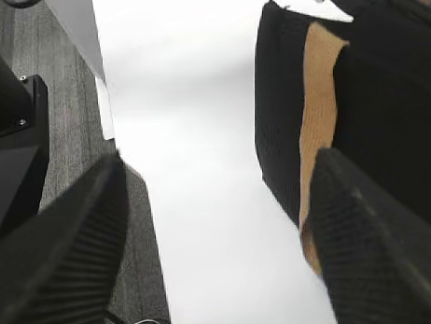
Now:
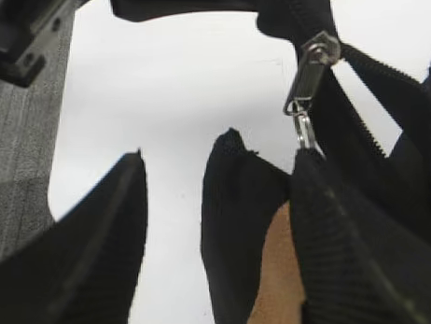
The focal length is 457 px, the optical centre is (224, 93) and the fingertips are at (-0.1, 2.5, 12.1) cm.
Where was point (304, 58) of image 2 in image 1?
out of view
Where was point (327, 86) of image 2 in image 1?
out of view
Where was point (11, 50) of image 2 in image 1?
out of view
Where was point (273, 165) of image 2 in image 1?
[299, 13]
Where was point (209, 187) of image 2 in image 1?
[261, 40]
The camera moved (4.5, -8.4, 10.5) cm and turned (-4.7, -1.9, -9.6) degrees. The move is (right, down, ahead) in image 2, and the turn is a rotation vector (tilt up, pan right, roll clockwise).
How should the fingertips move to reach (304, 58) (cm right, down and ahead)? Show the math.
Match in image 1: out of view, so can't triangulate
Estimated depth ≈ 12.0 cm
Right of the camera = (x − centre x) × depth ÷ focal length = (304 − 224) × 12.0 ÷ 457 = 2.1 cm
Down from the camera = (y − centre y) × depth ÷ focal length = (58 − 93) × 12.0 ÷ 457 = -0.9 cm
Offset = (right, down, depth) − fingertips = (2.1, -0.9, 12.0) − (-0.1, 2.5, 12.1) = (2.2, -3.4, -0.1) cm
Between the fingers? no
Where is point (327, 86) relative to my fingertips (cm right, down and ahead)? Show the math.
Match in image 1: out of view, so can't triangulate
Estimated depth ≈ 13.4 cm
Right of the camera = (x − centre x) × depth ÷ focal length = (327 − 224) × 13.4 ÷ 457 = 3.0 cm
Down from the camera = (y − centre y) × depth ÷ focal length = (86 − 93) × 13.4 ÷ 457 = -0.2 cm
Offset = (right, down, depth) − fingertips = (3.0, -0.2, 13.4) − (-0.1, 2.5, 12.1) = (3.1, -2.7, 1.3) cm
Between the fingers? no
